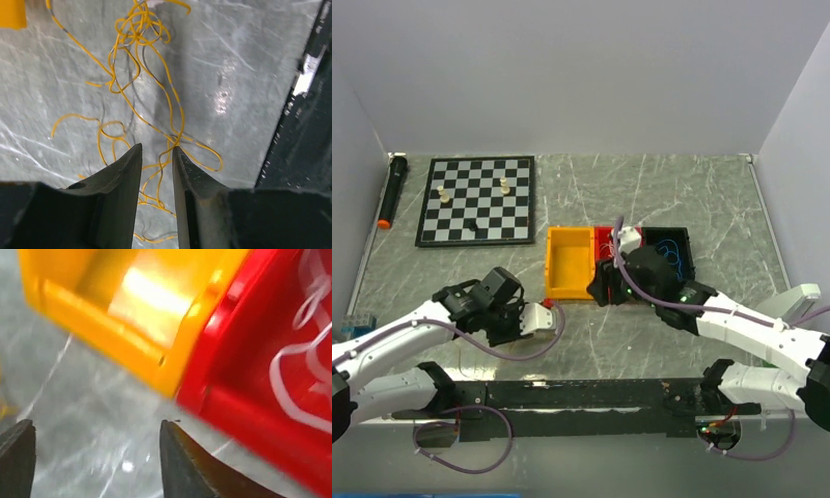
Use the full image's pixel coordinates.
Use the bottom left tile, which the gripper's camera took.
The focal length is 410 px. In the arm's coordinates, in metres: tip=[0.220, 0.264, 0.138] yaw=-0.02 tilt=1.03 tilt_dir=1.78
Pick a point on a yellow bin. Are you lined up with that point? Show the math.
Yellow bin: pixel (114, 330)
Spot straight below the gripper: (172, 428)
Gap right in the image ≈ -0.023 m
Gap up in the image ≈ 0.057 m
Image right, in the arm's axes = (cos(yaw), sin(yaw)) = (cos(-0.02), sin(-0.02)) = (1.000, -0.020)
Image up, in the arm's axes = (-sin(yaw), cos(yaw)) = (0.020, 1.000)
Move = gap right × image right + gap up × image up = -0.023 × (1.000, -0.020) + 0.057 × (0.020, 1.000) = (-0.022, 0.057) m
Target = tip + move = (0.220, 0.264) + (-0.022, 0.057) = (0.198, 0.321) m
Distance to move = √((-0.022)² + 0.057²) = 0.061 m
Lined up (within 0.02 m)? 0.061 ≥ 0.02, so no
